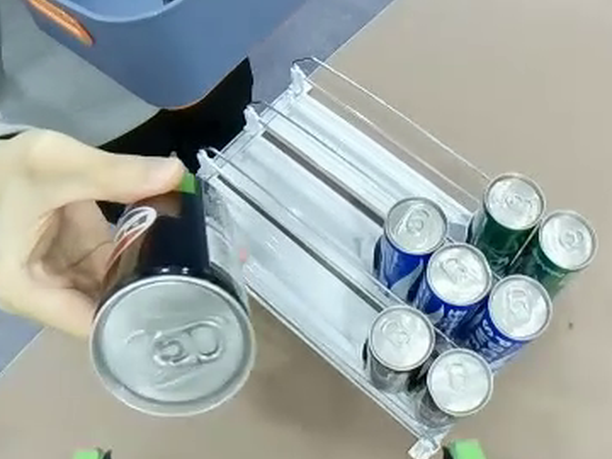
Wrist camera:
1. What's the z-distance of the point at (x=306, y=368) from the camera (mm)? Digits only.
582
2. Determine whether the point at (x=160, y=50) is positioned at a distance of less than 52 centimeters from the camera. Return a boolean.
True
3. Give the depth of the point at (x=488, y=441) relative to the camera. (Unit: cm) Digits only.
54.6
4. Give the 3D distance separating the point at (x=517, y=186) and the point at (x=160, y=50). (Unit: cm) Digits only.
31.1
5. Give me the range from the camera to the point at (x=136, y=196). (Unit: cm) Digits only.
26.8
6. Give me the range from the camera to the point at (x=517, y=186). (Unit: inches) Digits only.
19.4
